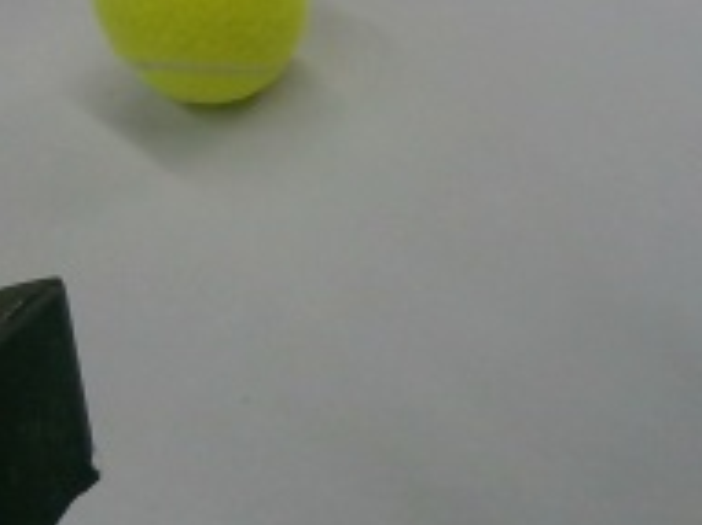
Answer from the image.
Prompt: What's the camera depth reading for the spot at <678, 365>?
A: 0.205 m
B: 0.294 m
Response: A

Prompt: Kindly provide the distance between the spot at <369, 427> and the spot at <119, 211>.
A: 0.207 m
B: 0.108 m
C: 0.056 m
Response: B

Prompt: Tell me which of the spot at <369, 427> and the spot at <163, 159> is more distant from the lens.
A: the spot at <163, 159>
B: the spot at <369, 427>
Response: A

